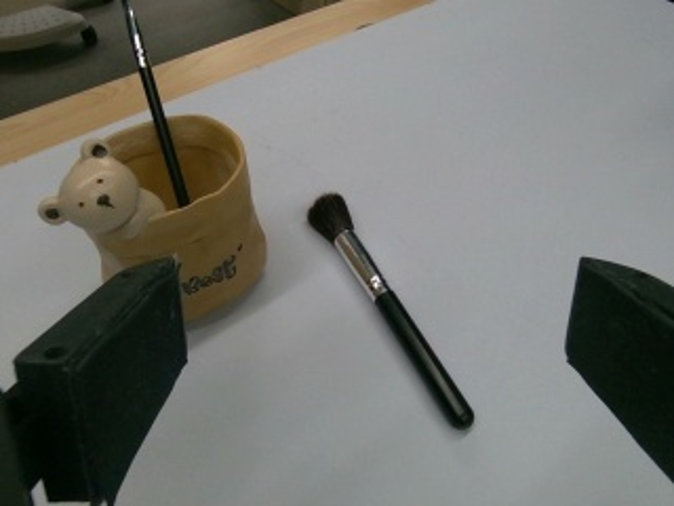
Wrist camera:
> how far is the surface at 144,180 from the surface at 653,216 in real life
0.298 meters
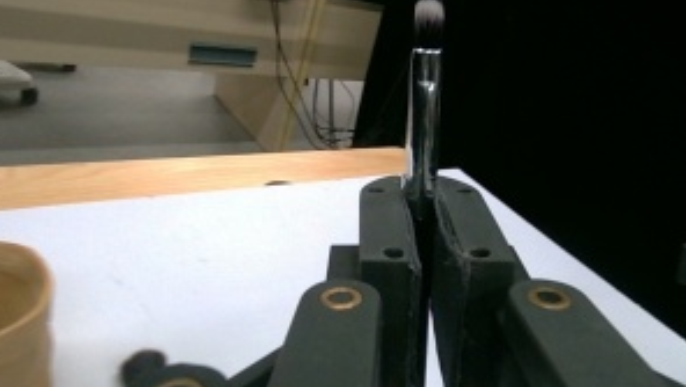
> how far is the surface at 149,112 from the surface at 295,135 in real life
0.554 meters
